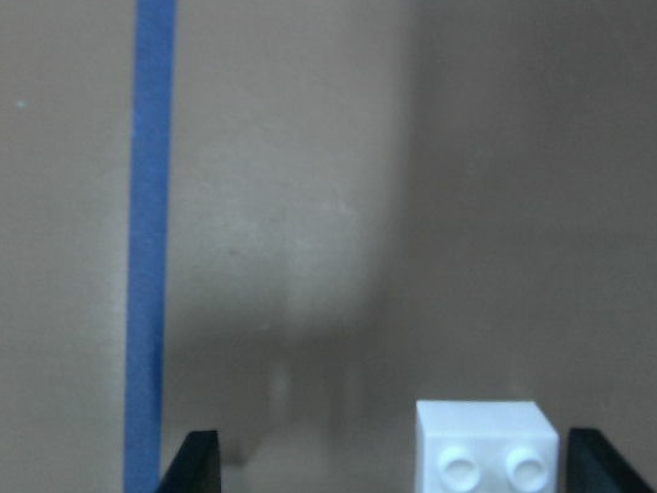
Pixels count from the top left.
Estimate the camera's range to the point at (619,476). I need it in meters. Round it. Approximately 0.12 meters.
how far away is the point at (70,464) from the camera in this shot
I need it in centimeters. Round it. Estimated at 17 centimeters.
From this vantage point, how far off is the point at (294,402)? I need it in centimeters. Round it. 16 centimeters, roughly.
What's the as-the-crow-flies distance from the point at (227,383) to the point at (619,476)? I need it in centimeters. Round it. Somewhere around 10 centimeters.
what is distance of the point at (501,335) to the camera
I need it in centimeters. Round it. It's 16 centimeters away.
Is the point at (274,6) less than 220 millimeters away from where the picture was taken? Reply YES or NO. YES.
